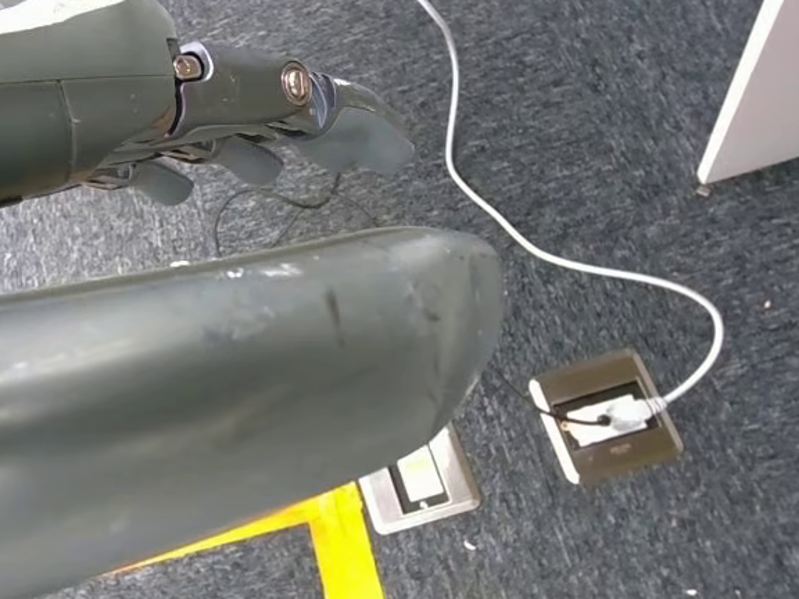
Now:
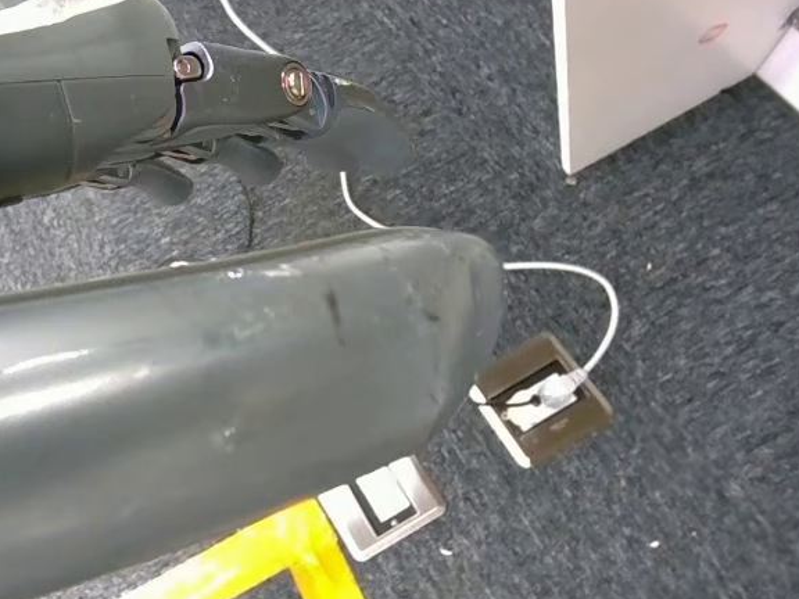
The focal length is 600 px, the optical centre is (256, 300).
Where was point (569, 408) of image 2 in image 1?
[635, 434]
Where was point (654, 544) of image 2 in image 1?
[690, 591]
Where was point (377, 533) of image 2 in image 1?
[404, 511]
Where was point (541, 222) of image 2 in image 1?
[657, 230]
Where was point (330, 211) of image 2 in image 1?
[427, 171]
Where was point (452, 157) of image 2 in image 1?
[575, 138]
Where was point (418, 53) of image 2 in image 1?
[564, 12]
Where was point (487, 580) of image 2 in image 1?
[505, 583]
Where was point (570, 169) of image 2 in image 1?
[706, 179]
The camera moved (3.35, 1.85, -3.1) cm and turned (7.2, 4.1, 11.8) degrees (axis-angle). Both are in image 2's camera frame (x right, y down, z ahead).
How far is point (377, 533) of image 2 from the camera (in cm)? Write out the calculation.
Same point in image 1: (404, 511)
Lens distortion: small
With the camera's turn undone = (404, 511) rotated by (-7.2, -4.1, -11.8) degrees = (415, 563)
Shift in x = 415 - 377 = 38 px
Pixels from centre = 415 - 256 = 159 px
Depth = (focal length · move right - pixels from centre · move ahead) / shift = (600 · 3.35 - 159 · (-3.1)) / 38 = (2010 - (-492.9)) / 38 = 2502.9 / 38 = 65.9 cm
